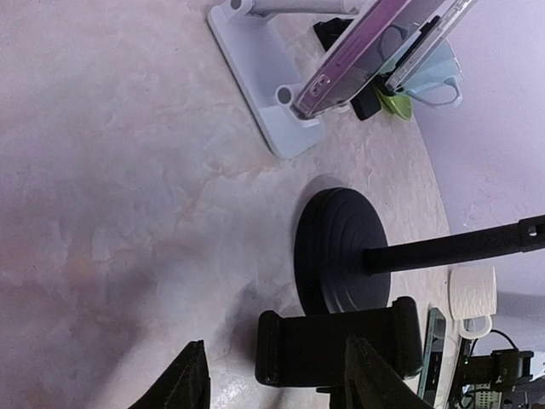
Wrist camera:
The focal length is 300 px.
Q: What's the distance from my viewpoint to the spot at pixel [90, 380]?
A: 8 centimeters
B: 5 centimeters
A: A: 8 centimeters
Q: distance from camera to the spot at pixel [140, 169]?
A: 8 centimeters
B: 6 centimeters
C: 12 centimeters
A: C: 12 centimeters
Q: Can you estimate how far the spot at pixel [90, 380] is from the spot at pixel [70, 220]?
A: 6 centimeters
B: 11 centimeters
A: A: 6 centimeters
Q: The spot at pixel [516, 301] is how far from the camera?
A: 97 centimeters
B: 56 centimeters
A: B: 56 centimeters
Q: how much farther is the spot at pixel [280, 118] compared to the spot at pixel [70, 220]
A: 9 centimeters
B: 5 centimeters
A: A: 9 centimeters
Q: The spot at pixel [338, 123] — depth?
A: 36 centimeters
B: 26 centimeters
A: B: 26 centimeters
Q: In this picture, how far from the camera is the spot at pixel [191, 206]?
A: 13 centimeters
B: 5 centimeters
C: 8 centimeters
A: A: 13 centimeters
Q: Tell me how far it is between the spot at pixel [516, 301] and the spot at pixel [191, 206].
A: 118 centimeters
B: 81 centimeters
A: B: 81 centimeters
